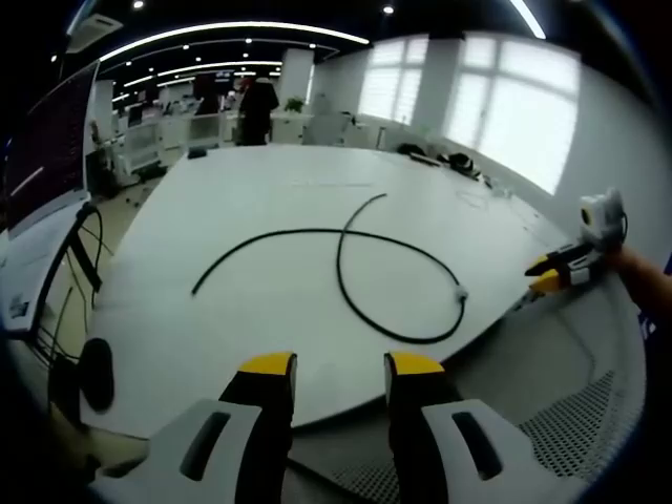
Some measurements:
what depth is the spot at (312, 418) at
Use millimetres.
about 180 millimeters
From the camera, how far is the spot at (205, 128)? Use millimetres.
about 1873 millimeters
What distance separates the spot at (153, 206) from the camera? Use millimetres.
about 437 millimeters
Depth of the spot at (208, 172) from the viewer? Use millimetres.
about 648 millimeters
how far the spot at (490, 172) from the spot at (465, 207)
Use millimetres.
about 1835 millimeters
